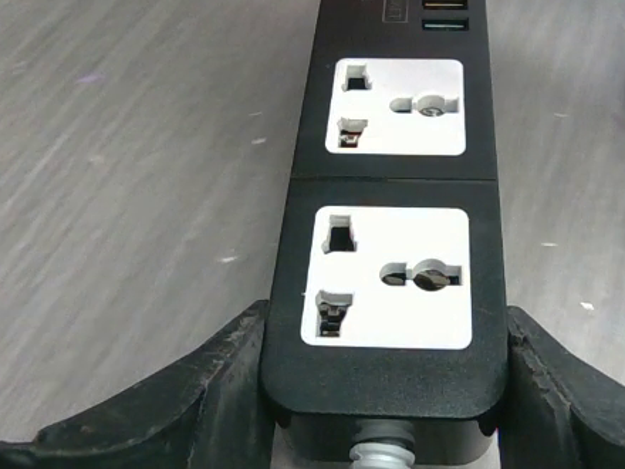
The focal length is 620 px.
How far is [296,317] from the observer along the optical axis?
0.12 meters

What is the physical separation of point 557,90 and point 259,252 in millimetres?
130

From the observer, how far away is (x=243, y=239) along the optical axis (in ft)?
0.63

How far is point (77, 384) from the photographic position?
0.17 m

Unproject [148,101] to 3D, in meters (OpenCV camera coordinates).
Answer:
(-0.054, -0.045, 0.218)

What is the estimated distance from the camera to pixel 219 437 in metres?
0.10

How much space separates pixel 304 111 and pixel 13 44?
0.13 m

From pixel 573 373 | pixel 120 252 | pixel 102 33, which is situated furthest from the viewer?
pixel 102 33

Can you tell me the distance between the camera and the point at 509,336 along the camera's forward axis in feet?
0.38

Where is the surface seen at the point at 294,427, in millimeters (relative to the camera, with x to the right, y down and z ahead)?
(-3, 37, 119)

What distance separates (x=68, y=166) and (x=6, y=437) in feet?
0.27

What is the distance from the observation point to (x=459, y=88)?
0.15 meters

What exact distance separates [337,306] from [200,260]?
7.3 cm

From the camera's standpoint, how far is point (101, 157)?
0.677 ft

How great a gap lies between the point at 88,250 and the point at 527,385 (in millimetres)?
137

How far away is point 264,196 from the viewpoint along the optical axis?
0.657 feet

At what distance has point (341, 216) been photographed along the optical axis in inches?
5.40

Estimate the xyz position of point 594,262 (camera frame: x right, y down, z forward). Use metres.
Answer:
(0.092, 0.009, 0.190)

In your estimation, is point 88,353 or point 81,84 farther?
point 81,84

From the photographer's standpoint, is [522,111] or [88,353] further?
[522,111]

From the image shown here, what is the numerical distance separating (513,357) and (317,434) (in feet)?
0.13

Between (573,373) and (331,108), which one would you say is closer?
(573,373)

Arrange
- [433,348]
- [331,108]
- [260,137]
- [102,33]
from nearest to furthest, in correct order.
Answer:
[433,348], [331,108], [260,137], [102,33]
